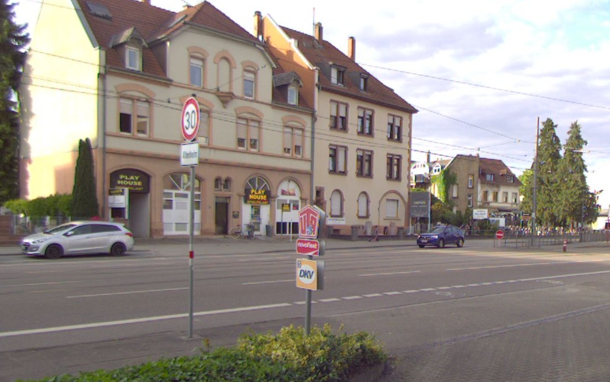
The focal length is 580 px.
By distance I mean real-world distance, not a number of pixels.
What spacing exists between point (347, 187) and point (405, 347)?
4045cm

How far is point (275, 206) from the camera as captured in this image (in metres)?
43.3

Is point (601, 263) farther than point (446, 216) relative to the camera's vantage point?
No

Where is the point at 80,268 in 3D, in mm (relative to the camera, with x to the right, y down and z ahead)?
(-6517, 2227, 18141)

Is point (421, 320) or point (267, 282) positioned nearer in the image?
point (421, 320)

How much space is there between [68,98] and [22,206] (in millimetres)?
7718

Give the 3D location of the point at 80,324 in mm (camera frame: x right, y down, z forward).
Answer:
(-3565, 2076, 9805)

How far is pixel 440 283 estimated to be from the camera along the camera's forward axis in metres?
15.9

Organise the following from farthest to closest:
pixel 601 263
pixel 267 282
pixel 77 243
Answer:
pixel 77 243 > pixel 601 263 > pixel 267 282

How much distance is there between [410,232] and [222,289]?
3656cm

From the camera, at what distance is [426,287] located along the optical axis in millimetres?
14901

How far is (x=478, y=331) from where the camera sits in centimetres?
885

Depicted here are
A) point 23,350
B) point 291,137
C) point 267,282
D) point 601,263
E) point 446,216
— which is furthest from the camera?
point 446,216

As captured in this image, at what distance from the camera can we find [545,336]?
326 inches

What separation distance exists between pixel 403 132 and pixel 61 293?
43.3 m

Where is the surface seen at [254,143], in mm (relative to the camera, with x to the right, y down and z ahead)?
(-3367, -3087, 42202)

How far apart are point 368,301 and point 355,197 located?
120 feet

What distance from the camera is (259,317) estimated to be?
10.0 meters

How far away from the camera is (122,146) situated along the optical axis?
35.6 meters

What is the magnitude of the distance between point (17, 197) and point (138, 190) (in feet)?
26.8

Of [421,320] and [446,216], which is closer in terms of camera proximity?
[421,320]

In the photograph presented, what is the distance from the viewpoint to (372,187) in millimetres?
50250

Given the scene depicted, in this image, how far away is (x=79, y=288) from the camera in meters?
13.6
